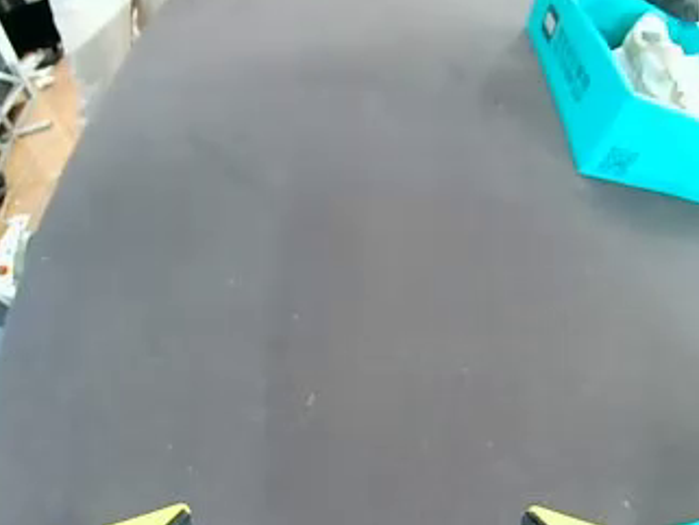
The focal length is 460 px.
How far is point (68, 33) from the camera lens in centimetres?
85.0

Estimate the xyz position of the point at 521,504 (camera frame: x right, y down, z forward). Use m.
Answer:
(0.145, 0.195, 0.322)

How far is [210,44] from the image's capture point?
24.95 inches

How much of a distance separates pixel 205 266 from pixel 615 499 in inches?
17.50

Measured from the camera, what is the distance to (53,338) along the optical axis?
1.283 ft

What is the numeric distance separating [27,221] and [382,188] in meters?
1.56

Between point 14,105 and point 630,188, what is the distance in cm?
244.5

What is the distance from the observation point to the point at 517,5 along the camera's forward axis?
73.7 centimetres

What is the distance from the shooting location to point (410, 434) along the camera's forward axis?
0.35 metres

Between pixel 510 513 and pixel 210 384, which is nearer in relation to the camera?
pixel 510 513

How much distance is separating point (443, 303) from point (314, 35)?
46.7 cm

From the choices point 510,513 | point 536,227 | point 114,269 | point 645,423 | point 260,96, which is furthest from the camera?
point 260,96

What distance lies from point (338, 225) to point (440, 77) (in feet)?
0.95

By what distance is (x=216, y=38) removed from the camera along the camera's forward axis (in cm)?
64.3

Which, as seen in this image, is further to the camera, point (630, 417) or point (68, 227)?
point (68, 227)

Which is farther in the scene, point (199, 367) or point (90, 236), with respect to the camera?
point (90, 236)

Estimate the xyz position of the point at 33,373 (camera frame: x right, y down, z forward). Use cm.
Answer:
(-31.9, 9.5, 37.2)

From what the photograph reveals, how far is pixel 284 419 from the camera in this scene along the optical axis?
358mm

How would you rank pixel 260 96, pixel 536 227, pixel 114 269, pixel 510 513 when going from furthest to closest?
pixel 260 96, pixel 536 227, pixel 114 269, pixel 510 513

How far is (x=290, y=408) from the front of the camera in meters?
0.36

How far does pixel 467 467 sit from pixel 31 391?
1.375 feet

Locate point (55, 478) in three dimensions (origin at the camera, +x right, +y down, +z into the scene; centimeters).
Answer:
(-27.3, 18.2, 32.1)

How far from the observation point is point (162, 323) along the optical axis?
1.313ft
